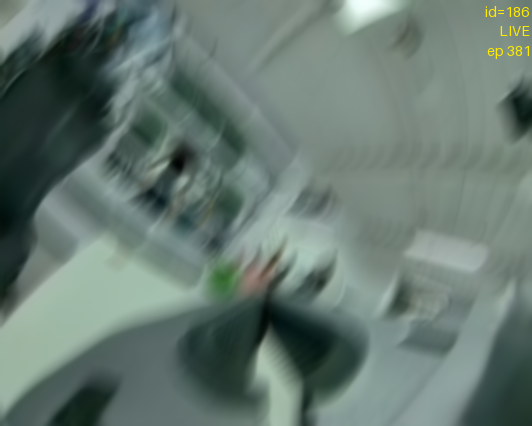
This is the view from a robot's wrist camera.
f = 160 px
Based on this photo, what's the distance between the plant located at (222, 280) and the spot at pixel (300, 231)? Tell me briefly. 5.86 m
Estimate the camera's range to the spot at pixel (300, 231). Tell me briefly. 6.08 m, roughly.
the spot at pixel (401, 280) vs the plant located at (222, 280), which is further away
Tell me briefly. Looks like the spot at pixel (401, 280).
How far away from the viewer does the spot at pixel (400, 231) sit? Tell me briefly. Around 2.57 m.
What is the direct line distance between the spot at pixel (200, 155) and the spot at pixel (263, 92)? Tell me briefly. Around 1.27 m, point to point.
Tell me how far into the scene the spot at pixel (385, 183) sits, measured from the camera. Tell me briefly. It's about 2.04 m away.
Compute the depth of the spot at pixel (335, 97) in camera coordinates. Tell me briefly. That's 1.51 m.
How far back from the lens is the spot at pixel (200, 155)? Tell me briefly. I'd estimate 1.49 m.
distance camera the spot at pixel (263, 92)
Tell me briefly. 1.84 m.
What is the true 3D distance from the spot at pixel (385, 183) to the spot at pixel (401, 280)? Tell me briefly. It comes to 3.98 m.
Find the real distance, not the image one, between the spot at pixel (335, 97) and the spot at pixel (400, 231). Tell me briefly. About 2.72 m apart.
